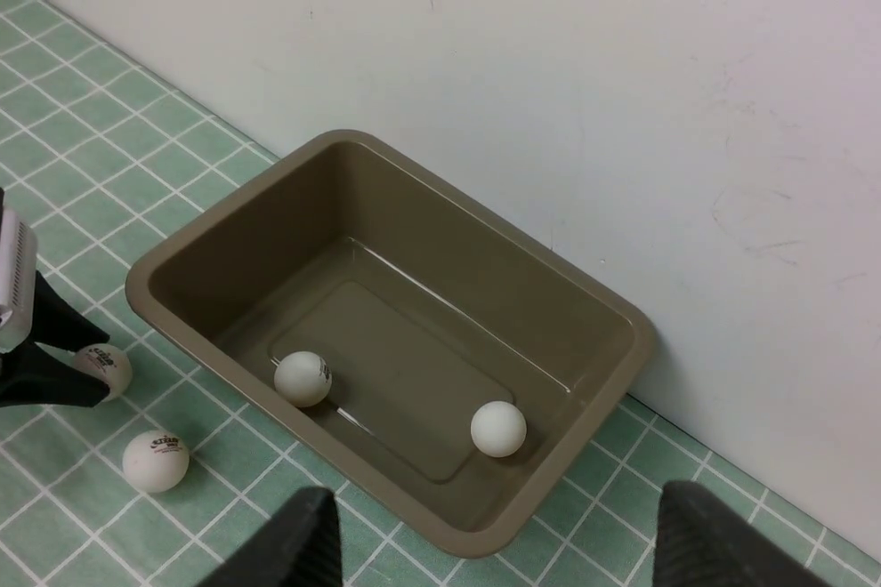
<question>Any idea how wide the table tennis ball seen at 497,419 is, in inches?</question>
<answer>1.5 in</answer>
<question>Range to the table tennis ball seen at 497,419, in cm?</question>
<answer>56.7 cm</answer>
